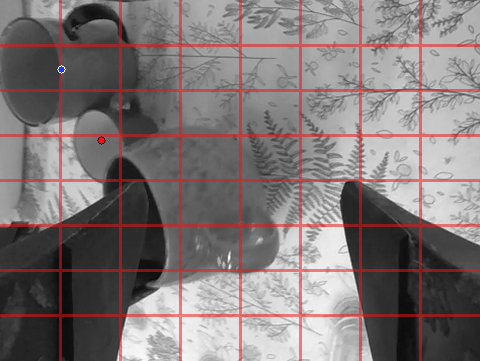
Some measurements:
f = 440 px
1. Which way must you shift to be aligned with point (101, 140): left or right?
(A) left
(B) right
A
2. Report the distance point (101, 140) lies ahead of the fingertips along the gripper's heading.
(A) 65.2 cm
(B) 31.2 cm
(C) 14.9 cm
C
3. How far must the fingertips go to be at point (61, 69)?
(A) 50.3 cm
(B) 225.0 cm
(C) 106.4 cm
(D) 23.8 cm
D
